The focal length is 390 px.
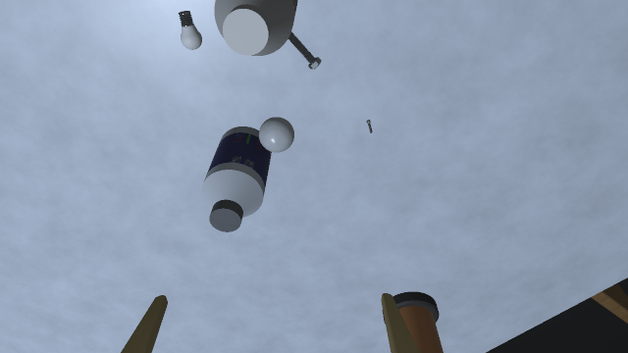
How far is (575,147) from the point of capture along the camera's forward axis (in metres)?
0.465

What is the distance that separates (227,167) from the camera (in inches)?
15.07

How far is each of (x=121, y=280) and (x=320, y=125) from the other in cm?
42.0

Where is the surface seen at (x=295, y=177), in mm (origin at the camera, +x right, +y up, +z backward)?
(-23, -2, -494)

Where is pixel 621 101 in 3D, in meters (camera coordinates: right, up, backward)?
(0.341, 0.083, -0.429)

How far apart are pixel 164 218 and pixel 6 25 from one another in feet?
0.902

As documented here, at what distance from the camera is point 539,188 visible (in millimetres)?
501

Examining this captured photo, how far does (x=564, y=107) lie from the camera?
1.424ft

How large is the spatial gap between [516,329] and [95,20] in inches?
30.52

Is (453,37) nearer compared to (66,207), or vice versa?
(453,37)

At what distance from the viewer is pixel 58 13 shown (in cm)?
38.0

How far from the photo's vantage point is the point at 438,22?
0.382 meters

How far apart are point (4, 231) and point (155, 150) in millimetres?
285

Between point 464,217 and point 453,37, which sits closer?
point 453,37

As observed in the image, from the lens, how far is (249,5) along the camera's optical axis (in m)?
0.255

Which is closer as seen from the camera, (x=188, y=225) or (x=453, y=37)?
(x=453, y=37)

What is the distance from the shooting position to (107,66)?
1.347ft
